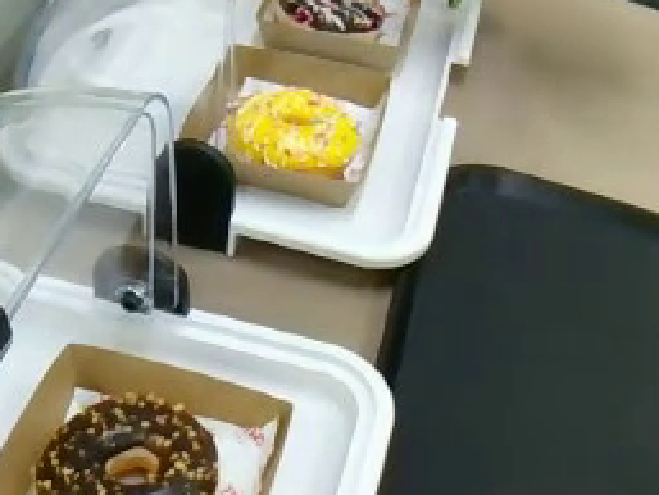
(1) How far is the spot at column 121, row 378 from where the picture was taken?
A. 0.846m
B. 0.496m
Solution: B
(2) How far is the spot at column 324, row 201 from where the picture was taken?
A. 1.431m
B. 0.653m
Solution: B
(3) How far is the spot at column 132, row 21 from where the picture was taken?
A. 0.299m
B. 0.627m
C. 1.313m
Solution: B
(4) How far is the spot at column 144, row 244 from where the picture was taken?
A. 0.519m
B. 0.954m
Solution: A
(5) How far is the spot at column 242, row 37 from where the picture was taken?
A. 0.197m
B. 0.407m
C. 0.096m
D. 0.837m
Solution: D
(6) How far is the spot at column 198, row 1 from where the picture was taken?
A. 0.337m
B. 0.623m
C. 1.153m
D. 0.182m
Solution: B
